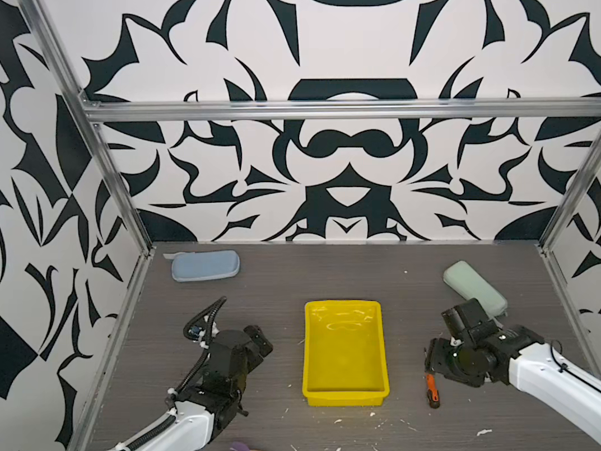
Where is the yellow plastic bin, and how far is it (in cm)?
(345, 363), 99.3 cm
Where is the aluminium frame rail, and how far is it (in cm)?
(89, 110), 93.9 cm
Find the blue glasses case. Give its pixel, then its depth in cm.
(204, 265), 114.6 cm
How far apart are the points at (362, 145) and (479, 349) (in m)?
0.62
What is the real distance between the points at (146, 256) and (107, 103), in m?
0.44
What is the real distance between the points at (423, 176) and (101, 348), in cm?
93.4
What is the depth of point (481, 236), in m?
1.27
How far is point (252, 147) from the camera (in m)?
1.04
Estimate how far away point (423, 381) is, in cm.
95.8
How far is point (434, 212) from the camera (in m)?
1.21
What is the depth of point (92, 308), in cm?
102.0
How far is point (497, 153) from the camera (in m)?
1.06
